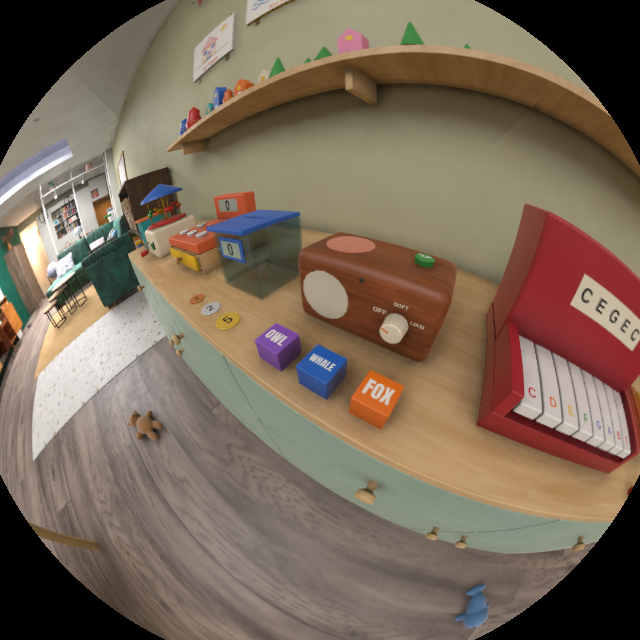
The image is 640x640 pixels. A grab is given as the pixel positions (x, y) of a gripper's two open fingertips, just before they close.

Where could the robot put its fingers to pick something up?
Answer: [[249, 361], [310, 342]]

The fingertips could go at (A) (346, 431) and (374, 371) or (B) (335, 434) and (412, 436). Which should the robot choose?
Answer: A

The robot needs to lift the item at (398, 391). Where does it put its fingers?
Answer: [[347, 390], [401, 417]]

